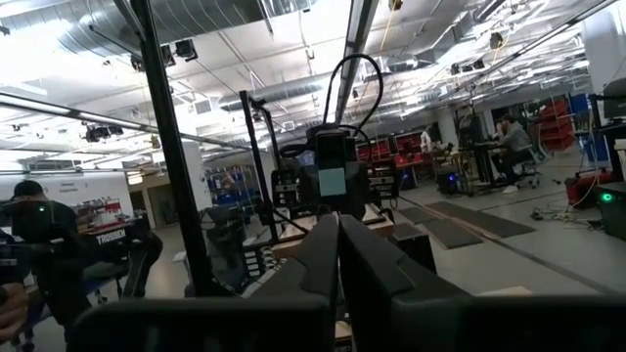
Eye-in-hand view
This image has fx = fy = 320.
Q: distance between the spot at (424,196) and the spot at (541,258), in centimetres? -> 303.1 cm
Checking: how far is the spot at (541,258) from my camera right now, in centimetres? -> 263.5 cm
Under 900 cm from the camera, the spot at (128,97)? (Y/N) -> Y
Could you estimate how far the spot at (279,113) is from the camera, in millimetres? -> 5243 mm
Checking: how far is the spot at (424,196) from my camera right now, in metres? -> 5.648 m
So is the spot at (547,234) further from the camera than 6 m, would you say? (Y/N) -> N
